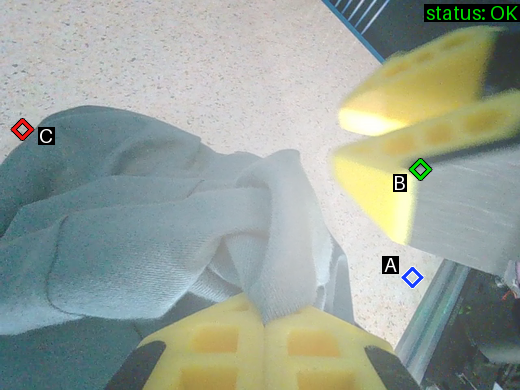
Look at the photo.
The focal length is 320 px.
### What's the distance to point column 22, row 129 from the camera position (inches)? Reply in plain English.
Point column 22, row 129 is at a depth of 10.7 inches.

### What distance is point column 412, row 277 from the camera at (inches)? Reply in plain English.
Point column 412, row 277 appears at a camera distance of 14.6 inches.

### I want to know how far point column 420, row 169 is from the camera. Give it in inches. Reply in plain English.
Measured from the camera, point column 420, row 169 is 3.5 inches away.

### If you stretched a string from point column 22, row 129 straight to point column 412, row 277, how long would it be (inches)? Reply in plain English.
The straight-line distance between point column 22, row 129 and point column 412, row 277 is 16.8 inches.

